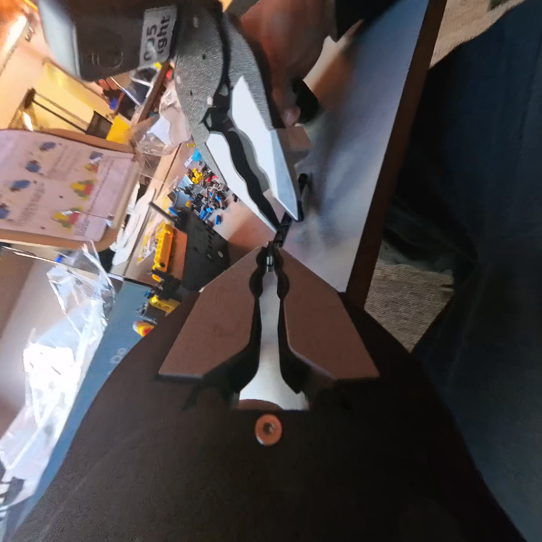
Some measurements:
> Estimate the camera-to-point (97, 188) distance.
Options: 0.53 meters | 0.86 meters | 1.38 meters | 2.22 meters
0.53 meters
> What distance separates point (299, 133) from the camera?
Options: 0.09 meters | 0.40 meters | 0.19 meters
0.19 meters
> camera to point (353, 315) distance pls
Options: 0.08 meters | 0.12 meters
0.08 meters
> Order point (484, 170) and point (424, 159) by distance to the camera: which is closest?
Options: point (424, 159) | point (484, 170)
point (484, 170)
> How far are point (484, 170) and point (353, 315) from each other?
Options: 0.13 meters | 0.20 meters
0.20 meters
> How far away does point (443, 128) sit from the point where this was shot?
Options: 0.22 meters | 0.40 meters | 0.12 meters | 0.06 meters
0.22 meters
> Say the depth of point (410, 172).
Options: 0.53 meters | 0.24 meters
0.24 meters
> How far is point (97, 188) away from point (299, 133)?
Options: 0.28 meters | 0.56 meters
0.56 meters
